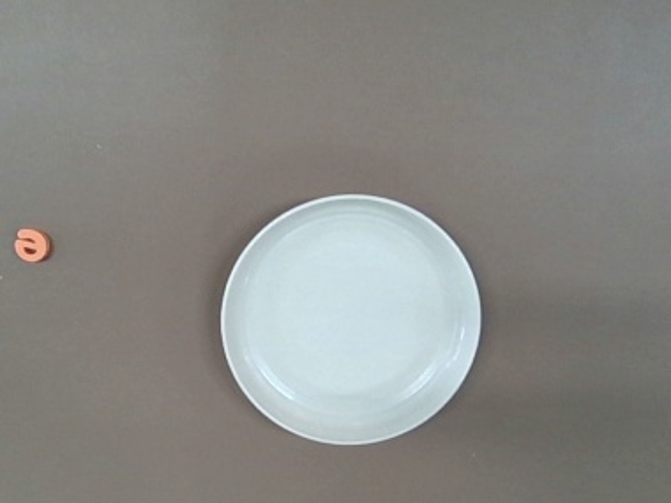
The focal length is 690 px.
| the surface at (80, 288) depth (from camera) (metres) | 0.53 |
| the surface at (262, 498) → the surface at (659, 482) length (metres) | 0.34 |
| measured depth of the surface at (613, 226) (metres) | 0.55 |
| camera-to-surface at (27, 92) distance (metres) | 0.51 |
